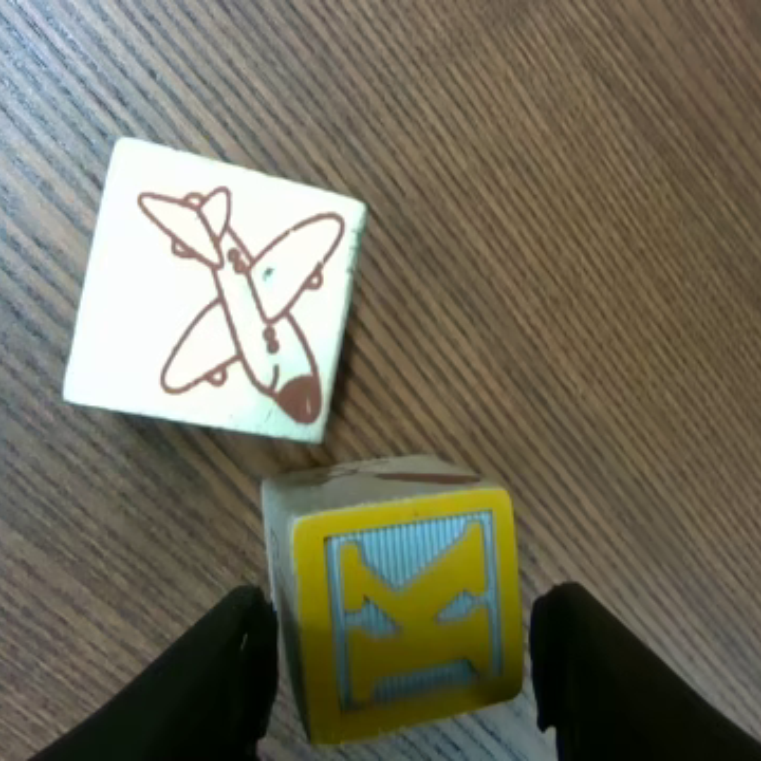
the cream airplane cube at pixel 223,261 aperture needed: 2.9 centimeters.
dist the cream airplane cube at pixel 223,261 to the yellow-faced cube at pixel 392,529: 3.7 centimeters.
